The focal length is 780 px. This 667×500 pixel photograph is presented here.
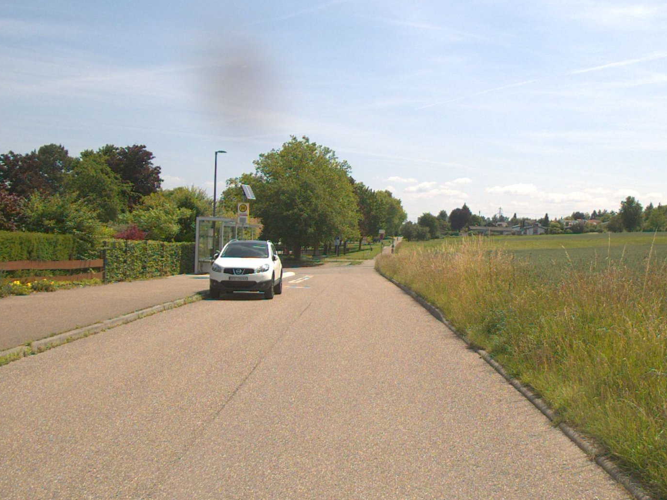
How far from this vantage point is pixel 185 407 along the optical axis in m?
7.26

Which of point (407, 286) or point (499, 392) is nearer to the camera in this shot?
point (499, 392)

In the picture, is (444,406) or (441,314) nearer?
(444,406)

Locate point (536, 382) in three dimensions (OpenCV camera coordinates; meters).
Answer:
(2.08, 1.30, 7.87)

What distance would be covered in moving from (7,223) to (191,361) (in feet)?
46.0

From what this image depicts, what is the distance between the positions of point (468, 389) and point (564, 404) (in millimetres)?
1546

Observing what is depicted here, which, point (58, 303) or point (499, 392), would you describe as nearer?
point (499, 392)

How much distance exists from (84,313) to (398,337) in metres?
6.25

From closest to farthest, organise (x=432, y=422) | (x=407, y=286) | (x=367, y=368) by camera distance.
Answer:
1. (x=432, y=422)
2. (x=367, y=368)
3. (x=407, y=286)

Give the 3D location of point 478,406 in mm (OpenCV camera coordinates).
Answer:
(1370, 1414, 7335)

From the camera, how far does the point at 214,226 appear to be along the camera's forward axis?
132 feet

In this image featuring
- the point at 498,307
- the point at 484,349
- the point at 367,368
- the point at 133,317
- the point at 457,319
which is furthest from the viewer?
the point at 133,317

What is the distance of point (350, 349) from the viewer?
446 inches

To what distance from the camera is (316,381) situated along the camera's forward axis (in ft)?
28.6

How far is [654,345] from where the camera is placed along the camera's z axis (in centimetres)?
629

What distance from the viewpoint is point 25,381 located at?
862 centimetres

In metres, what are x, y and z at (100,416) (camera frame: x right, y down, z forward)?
(-2.03, 1.39, 6.97)

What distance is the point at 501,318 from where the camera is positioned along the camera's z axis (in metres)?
11.6

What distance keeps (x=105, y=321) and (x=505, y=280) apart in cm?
698

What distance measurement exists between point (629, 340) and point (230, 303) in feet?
47.7

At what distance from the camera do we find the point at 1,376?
8.92 meters

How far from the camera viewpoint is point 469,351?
36.4ft

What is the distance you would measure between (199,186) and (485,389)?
1393 inches
